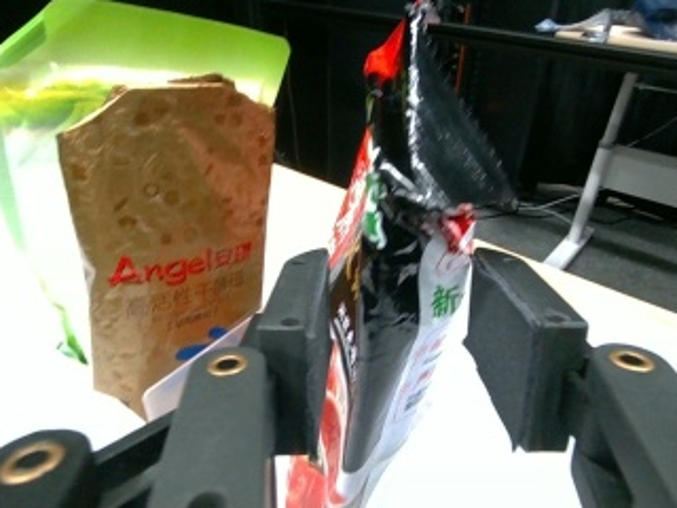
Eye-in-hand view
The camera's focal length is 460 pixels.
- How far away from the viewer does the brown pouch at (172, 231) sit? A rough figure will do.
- 197 millimeters
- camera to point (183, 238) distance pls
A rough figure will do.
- 201 millimeters
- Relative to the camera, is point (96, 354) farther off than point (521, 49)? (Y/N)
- N
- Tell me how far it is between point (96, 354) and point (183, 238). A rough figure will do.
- 68 millimeters
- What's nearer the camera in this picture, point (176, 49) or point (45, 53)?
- point (45, 53)
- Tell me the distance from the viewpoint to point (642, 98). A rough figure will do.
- 1534 millimeters
